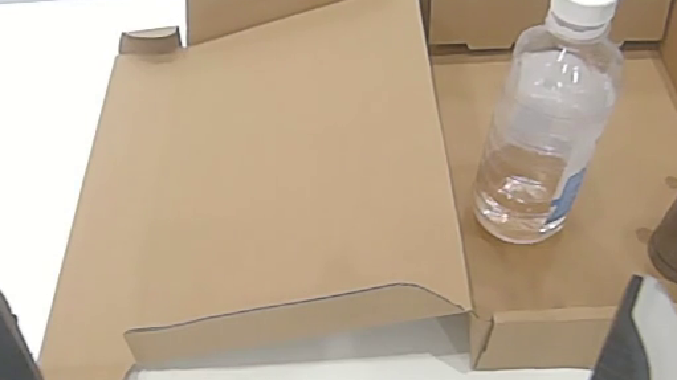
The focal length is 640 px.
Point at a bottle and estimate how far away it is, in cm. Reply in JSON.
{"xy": [562, 85], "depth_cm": 32.5}
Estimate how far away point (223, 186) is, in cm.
45.1
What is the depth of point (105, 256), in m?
0.442
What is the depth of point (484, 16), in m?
0.527
